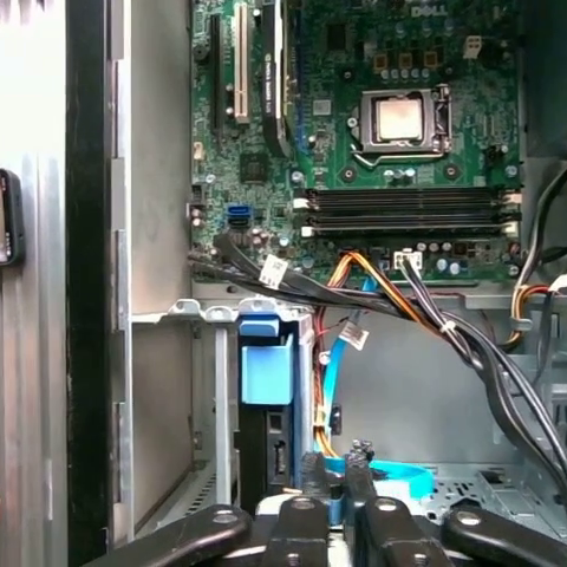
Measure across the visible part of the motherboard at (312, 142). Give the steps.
True size: about 24.1 cm
Edges: (194, 142), (519, 142)
Size in the image = 519 - 194 = 325 px
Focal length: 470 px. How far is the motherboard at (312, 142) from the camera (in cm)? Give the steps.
Depth = focal length * true size / size in the image = 470 * 24.1 / 325 = 34.9 cm
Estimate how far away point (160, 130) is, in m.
0.301
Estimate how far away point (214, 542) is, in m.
0.095
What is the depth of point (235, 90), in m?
0.341
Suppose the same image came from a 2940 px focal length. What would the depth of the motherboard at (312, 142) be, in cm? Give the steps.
Depth = focal length * true size / size in the image = 2940 * 24.1 / 325 = 218.0 cm
